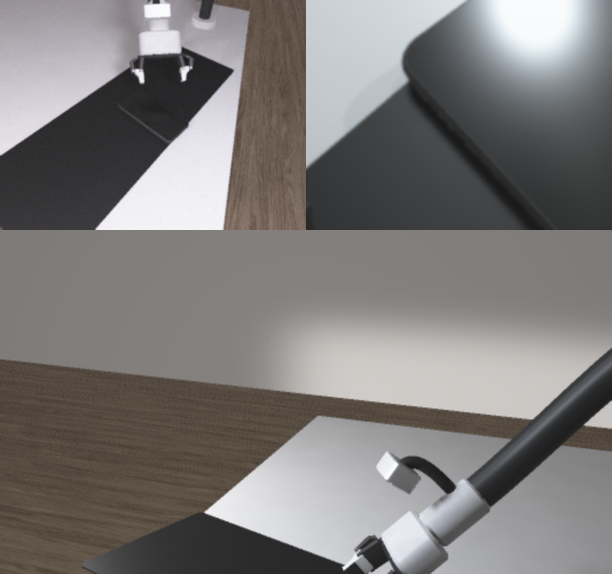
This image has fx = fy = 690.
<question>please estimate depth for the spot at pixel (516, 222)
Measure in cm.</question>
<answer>Around 18.8 centimetres.</answer>
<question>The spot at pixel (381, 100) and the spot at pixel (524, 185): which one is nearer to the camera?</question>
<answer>The spot at pixel (524, 185).</answer>
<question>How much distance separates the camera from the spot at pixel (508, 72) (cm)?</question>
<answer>Around 20.1 centimetres.</answer>
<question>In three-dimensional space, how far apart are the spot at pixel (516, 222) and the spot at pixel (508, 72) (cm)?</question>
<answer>Around 4.3 centimetres.</answer>
